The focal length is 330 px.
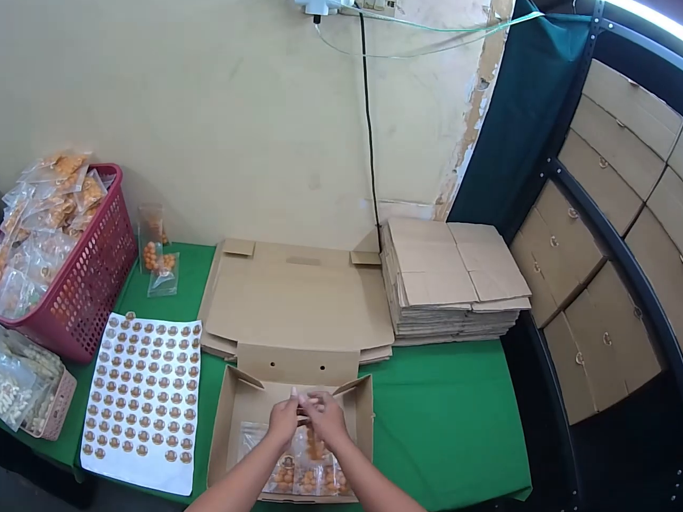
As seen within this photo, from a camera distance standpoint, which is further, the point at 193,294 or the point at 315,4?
the point at 193,294

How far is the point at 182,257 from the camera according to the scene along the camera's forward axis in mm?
946

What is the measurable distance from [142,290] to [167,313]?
121mm

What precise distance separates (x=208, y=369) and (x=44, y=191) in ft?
2.23

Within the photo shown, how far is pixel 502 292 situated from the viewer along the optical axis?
817 mm

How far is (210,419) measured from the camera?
65.8 centimetres

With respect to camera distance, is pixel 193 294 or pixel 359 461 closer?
pixel 359 461

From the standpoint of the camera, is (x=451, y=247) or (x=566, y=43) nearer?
(x=566, y=43)

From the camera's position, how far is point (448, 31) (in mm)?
559

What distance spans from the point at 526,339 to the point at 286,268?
0.75m

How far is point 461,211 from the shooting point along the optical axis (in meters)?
0.95

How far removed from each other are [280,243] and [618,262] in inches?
37.60

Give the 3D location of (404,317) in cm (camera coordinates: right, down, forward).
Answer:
(15.7, 15.3, 79.1)

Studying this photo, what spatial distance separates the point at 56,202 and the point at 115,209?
0.598ft

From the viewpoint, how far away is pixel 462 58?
1.988 feet

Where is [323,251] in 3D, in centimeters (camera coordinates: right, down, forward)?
(-5.6, -1.3, 103.3)

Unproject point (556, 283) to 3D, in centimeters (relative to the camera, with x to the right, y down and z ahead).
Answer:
(58.0, 8.6, 73.6)

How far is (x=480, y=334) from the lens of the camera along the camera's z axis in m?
0.90

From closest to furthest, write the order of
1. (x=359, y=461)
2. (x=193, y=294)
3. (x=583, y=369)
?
(x=359, y=461) < (x=583, y=369) < (x=193, y=294)

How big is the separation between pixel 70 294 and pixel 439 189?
998 millimetres

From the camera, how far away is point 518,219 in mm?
911

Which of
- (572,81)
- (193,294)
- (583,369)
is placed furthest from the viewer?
(193,294)

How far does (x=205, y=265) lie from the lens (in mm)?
945
